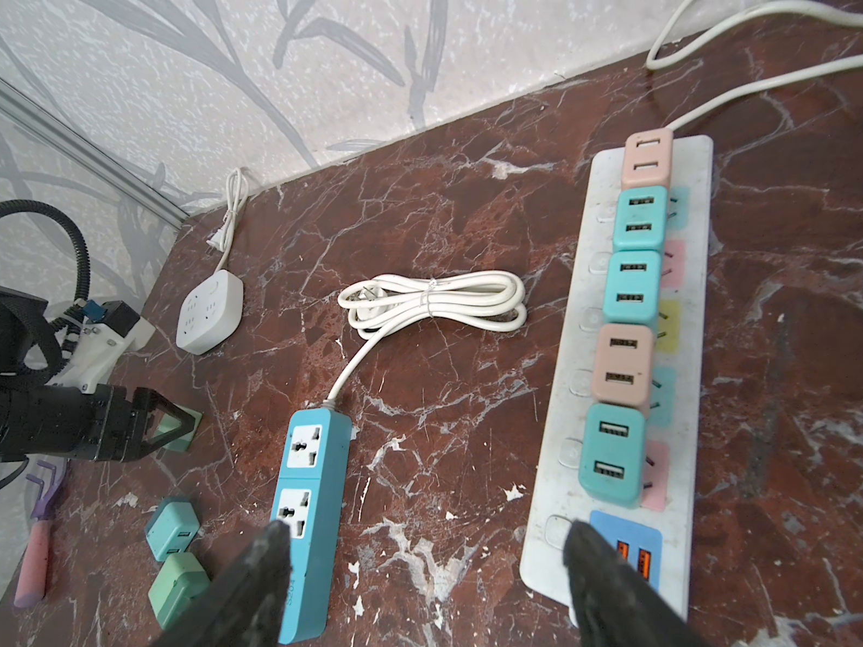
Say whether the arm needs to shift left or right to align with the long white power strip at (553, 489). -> Right for the long white power strip at (553, 489).
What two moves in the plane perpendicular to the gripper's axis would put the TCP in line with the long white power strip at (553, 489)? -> It's 0.080 m right and 0.092 m down in the gripper's frame.
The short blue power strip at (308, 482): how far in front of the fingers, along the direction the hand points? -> Something like 0.159 m.
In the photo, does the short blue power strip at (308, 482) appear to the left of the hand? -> yes
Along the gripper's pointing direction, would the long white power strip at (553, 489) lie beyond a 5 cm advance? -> yes
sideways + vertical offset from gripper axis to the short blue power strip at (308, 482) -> Go 0.091 m left and 0.157 m down.
